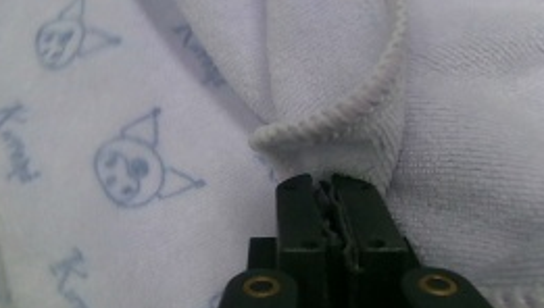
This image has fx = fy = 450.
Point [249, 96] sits 5.3in from the camera.
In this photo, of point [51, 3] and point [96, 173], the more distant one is point [51, 3].
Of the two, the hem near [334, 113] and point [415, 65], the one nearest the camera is the hem near [334, 113].
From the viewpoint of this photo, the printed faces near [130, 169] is 4.9in away.
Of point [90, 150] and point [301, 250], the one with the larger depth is point [90, 150].
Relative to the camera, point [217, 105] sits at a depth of 5.4in.
